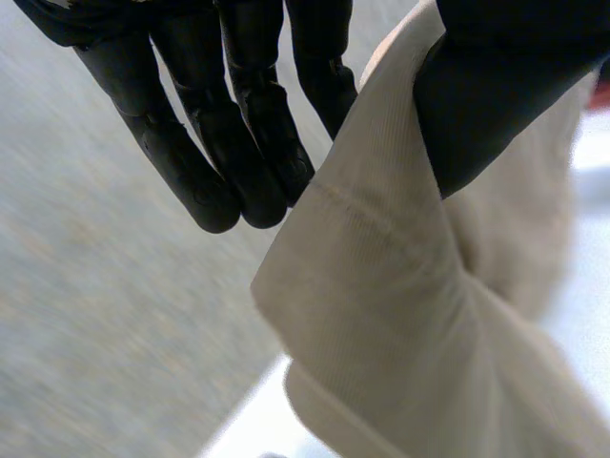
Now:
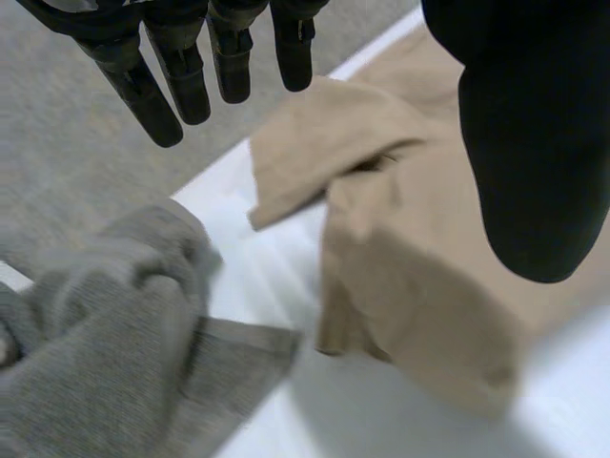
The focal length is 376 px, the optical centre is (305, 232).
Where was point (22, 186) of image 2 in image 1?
[108, 436]
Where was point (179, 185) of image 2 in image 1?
[242, 396]
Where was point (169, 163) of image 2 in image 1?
[231, 378]
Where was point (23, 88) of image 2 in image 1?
[112, 350]
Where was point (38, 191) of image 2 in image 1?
[121, 436]
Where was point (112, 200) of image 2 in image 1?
[185, 427]
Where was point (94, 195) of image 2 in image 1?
[169, 426]
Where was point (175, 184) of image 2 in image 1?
[239, 396]
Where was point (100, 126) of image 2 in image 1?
[173, 363]
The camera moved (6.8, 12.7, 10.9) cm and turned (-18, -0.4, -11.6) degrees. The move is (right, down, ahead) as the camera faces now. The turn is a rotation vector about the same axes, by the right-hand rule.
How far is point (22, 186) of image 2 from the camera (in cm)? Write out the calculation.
Match in image 1: (108, 436)
Lens distortion: small
With the camera's turn undone = (108, 436) rotated by (18, 0.4, 11.6) degrees = (107, 264)
Disparity in x = 107 - 22 = 85 px
Pixels from centre = 107 - 305 = -198 px
Depth = (focal length * move right - pixels from centre * move ahead) / disparity = (376 * 6.8 - (-198) * 10.9) / 85 = (2556.8 - (-2158.2)) / 85 = 4715 / 85 = 55.5 cm
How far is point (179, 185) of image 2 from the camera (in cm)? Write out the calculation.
Match in image 1: (242, 396)
Lens distortion: small
With the camera's turn undone = (242, 396) rotated by (18, 0.4, 11.6) degrees = (231, 255)
Disparity in y = 255 - 185 = 70 px
Pixels from centre = 255 - 232 = 23 px
Depth = (focal length * move down - pixels from centre * move ahead) / disparity = (376 * 12.7 - 23 * 10.9) / 70 = (4775.2 - 250.7) / 70 = 4524.5 / 70 = 64.6 cm
